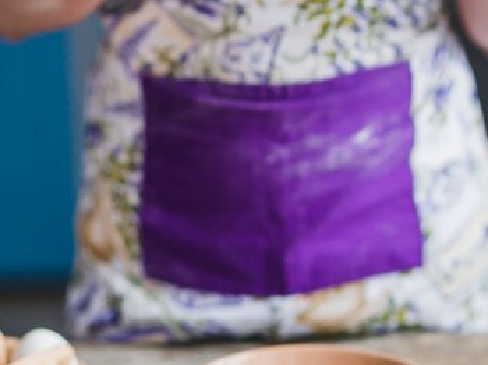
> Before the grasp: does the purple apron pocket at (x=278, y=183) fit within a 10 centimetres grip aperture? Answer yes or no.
no
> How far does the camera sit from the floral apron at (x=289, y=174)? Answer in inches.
55.5 inches
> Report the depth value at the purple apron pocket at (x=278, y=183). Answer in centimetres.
141.0 centimetres
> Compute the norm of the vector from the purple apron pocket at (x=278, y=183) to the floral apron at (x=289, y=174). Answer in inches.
0.5 inches
